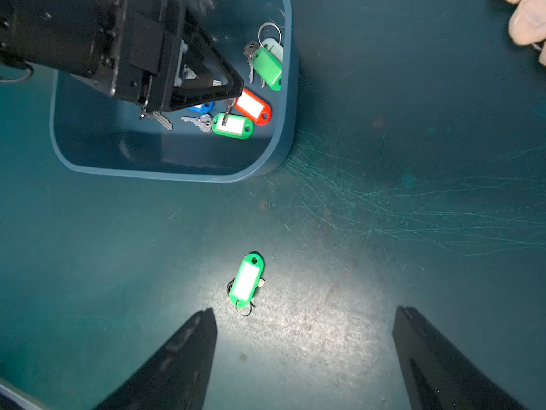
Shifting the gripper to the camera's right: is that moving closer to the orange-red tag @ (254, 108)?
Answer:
no
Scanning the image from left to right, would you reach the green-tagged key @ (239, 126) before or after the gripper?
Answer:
before
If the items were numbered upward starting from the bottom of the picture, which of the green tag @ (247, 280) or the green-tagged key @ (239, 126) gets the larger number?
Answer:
the green-tagged key
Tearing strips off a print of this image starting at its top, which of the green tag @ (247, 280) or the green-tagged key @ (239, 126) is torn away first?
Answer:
the green-tagged key
